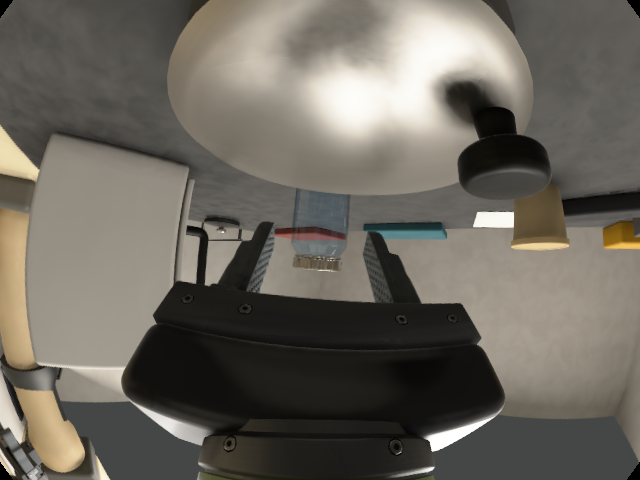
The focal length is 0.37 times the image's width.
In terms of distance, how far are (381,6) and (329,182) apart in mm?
131

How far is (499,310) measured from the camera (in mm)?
3091

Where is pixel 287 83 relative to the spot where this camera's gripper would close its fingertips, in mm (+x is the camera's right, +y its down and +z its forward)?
(-11, -51, -99)

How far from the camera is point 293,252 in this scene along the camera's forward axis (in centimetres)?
518.9

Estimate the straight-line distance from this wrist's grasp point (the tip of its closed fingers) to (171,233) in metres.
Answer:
0.25

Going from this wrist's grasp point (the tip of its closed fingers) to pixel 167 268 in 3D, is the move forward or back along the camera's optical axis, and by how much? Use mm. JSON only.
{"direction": "forward", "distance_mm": 121}

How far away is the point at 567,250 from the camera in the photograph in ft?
7.69

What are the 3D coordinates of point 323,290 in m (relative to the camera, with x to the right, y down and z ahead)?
(0.087, 1.260, 5.764)

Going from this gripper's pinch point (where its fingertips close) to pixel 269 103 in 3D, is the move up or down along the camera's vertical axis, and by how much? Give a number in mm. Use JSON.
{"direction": "up", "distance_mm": 51}

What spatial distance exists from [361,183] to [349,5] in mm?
127

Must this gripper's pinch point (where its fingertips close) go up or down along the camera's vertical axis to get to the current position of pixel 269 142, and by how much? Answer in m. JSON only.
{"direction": "up", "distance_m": 0.048}

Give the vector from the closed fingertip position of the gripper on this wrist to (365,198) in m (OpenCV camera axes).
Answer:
(0.089, -0.080, 0.282)

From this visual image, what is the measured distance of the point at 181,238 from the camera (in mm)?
306

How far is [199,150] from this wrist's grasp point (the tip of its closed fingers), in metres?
0.23

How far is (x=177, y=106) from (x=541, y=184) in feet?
0.47

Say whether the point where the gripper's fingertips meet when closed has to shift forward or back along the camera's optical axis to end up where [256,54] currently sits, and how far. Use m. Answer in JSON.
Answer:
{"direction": "back", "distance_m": 0.112}

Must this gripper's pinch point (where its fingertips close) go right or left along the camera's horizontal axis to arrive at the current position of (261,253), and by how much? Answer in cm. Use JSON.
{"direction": "left", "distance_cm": 3.1}

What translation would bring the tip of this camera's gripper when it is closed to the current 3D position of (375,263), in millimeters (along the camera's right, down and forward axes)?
(32, 14, -30)

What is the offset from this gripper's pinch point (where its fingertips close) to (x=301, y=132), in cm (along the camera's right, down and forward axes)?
(-0.8, -4.8, -6.6)

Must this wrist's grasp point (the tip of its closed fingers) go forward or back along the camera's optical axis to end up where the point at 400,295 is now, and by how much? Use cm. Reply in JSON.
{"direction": "back", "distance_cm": 6.3}
